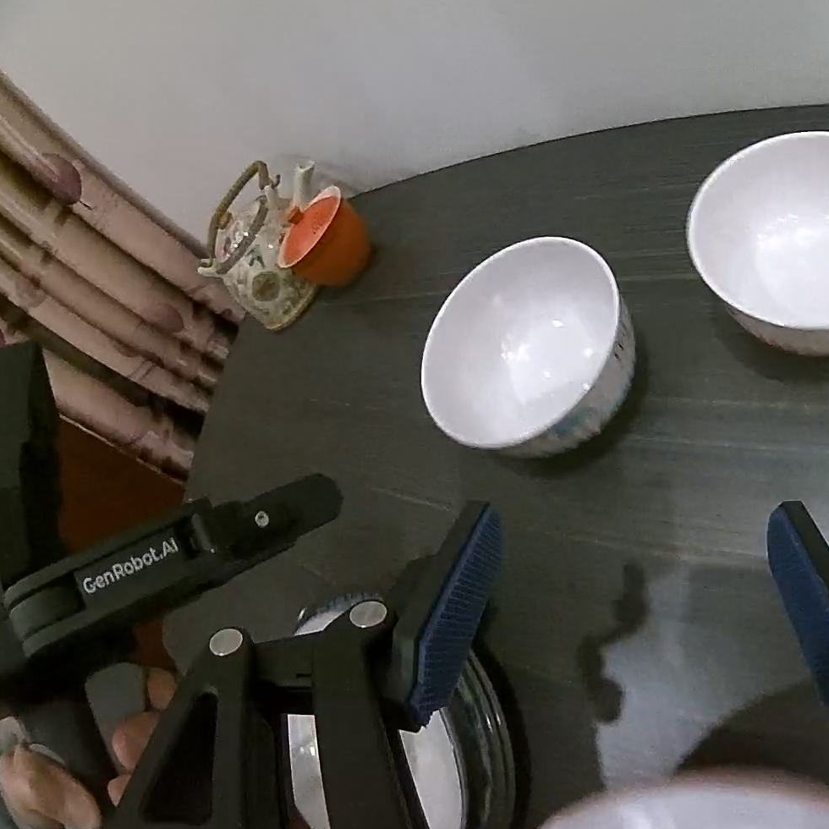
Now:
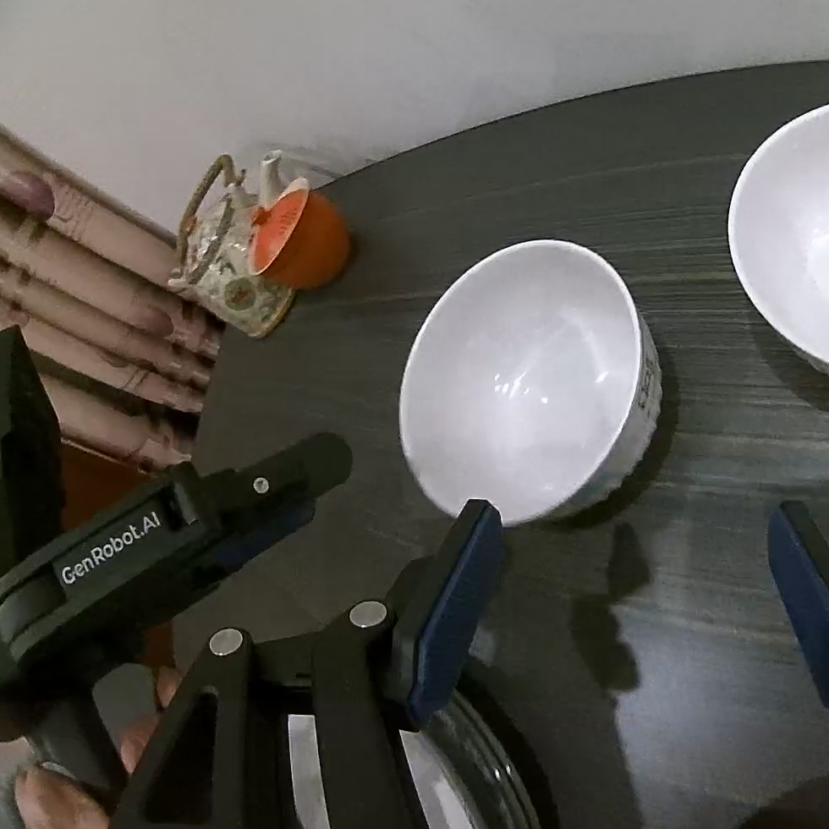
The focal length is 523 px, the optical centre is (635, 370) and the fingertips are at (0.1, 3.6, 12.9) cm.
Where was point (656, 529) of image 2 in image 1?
[630, 474]
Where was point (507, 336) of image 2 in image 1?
[511, 316]
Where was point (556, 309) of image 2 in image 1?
[555, 292]
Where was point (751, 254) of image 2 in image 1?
[708, 252]
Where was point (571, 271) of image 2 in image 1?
[569, 262]
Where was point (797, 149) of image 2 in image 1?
[745, 172]
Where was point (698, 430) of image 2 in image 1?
[665, 394]
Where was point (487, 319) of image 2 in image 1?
[496, 301]
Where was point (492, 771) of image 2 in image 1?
[470, 694]
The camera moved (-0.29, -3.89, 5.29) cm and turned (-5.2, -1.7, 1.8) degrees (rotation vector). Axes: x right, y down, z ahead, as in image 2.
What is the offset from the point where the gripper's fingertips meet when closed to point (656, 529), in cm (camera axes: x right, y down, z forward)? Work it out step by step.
Same point in image 1: (630, 474)
Lens distortion: small
Without the rotation = (630, 474) rotated by (5.2, 1.7, -1.8) degrees = (648, 425)
Disparity in y = 425 - 529 = -104 px
Pixels from centre = 425 - 370 = 55 px
Depth = (focal length * move down - pixels from centre * move ahead) / disparity = (523 * (-3.89) - 55 * 5.29) / (-104) = (-2034.47 - 290.95) / (-104) = -2325.42 / (-104) = 22.4 cm
Right of the camera: about 0.9 cm
Down from the camera: about 7.0 cm
From the fingertips = (right, down, depth) - fingertips = (0.9, 7.0, 22.4) - (0.1, 3.6, 12.9) = (0.8, 3.4, 9.5) cm
Is that point where the fingertips would close? no
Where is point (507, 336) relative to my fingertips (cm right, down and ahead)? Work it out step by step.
Same point in image 1: (511, 316)
Lens distortion: small
Without the rotation = (511, 316) rotated by (5.2, 1.7, -1.8) degrees = (523, 272)
Disparity in y = 272 - 336 = -64 px
Pixels from centre = 272 - 370 = -98 px
Depth = (focal length * move down - pixels from centre * move ahead) / disparity = (523 * (-3.89) - (-98) * 5.29) / (-64) = (-2034.47 - (-518.42)) / (-64) = -1516.05 / (-64) = 23.7 cm
Right of the camera = (x - centre x) * depth / focal length = (507 - 635) * 23.7 / 523 = -5.8 cm
Down from the camera = (y - centre y) * depth / focal length = (336 - 370) * 23.7 / 523 = -1.5 cm
From the fingertips = (right, down, depth) - fingertips = (-5.8, -1.5, 23.7) - (0.1, 3.6, 12.9) = (-5.9, -5.1, 10.8) cm
Is that point where the fingertips would close? no
